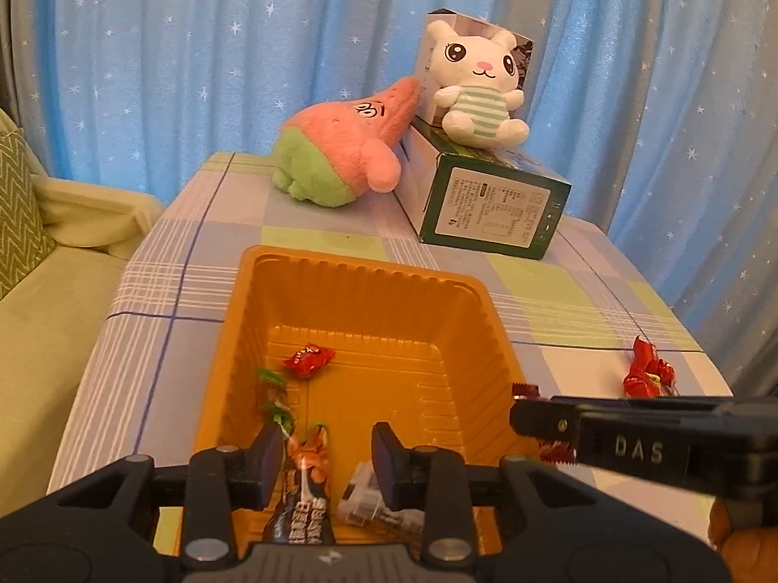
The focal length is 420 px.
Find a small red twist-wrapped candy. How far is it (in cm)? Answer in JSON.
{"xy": [307, 361], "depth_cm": 32.6}
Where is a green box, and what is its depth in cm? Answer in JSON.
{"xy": [486, 200], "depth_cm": 49.3}
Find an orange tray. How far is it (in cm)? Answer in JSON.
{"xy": [424, 361], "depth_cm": 37.0}
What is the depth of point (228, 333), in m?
0.267
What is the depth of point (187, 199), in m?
0.528
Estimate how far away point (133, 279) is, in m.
0.386
